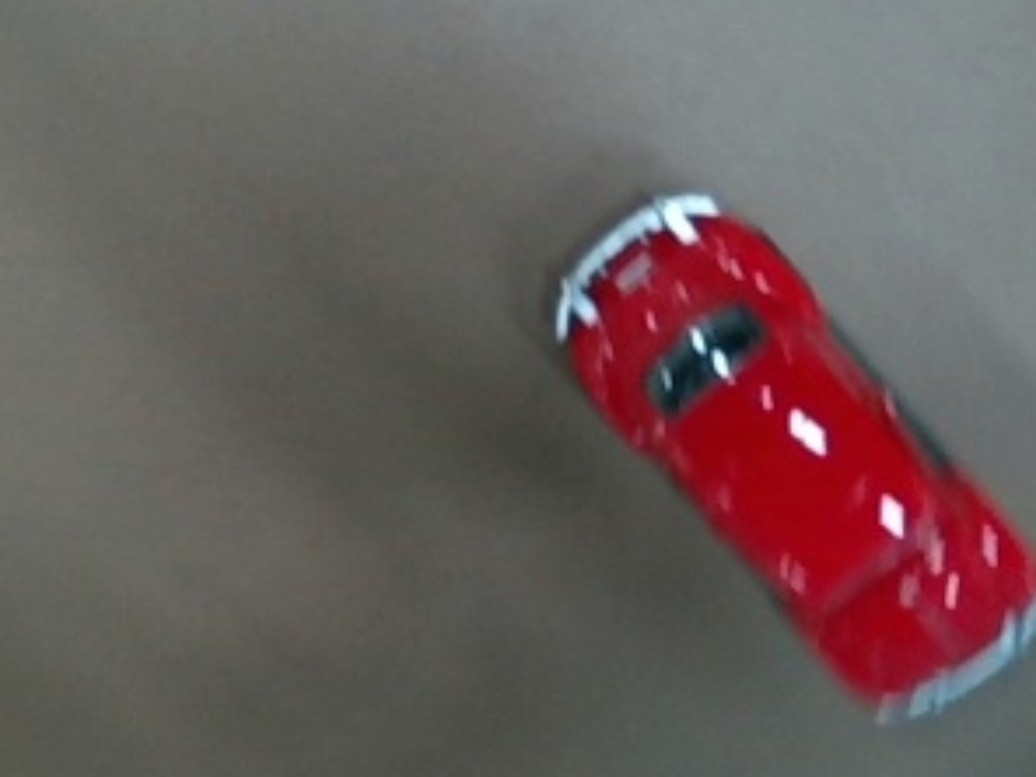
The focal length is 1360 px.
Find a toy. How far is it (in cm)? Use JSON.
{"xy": [796, 453], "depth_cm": 23.5}
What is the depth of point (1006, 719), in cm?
27.9
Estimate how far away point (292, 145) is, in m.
0.264
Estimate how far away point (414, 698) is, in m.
0.290
